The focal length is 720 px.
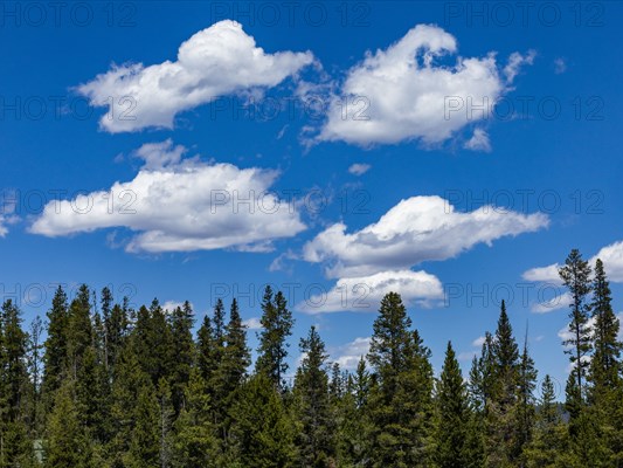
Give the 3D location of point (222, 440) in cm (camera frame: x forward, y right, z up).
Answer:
(7330, -907, -2110)

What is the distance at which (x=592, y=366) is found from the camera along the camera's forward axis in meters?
62.7

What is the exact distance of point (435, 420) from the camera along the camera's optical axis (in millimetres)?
59967

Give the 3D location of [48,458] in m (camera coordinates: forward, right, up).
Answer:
(71.18, -25.97, -22.13)

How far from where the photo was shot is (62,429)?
71410 mm

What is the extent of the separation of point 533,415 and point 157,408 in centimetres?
3679

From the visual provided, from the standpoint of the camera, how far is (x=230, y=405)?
77.5 meters

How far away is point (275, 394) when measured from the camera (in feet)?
210

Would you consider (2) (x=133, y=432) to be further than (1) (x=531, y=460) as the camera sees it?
Yes

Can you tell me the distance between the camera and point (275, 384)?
7358 cm

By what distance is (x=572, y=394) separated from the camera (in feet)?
196

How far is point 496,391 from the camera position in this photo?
68.5 meters

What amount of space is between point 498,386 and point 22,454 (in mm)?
51017

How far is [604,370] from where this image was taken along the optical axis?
65.7 metres

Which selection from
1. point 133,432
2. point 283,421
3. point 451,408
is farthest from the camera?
point 133,432

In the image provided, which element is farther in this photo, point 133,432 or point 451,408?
point 133,432

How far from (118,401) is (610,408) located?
5084 cm

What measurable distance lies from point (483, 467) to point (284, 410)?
24.4 metres

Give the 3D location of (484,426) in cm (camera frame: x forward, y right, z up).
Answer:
(6764, 1642, -1827)

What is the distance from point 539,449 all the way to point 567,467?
93.9 inches

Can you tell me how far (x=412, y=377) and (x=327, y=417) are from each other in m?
10.6

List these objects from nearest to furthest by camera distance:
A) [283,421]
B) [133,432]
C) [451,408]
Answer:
[451,408] → [283,421] → [133,432]

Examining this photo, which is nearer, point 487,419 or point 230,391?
point 487,419
